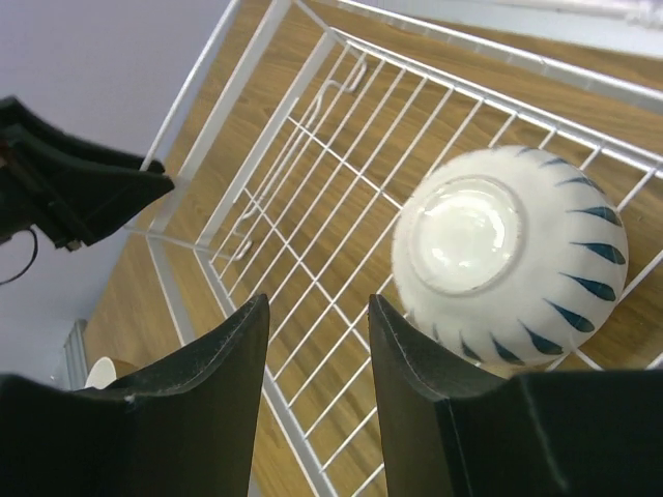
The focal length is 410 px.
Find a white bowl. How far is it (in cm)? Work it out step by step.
Location: (510, 251)
Opposite edges: (414, 193), (605, 320)
Size in pixels = √((605 − 414)² + (320 − 193)²) = 229 px
Real size ≈ 10.2 cm
Depth = focal length × real size ÷ size in pixels = 410 × 10.2 ÷ 229 = 18.3 cm
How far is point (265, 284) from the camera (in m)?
0.433
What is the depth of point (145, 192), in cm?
34.2
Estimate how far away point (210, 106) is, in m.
0.637
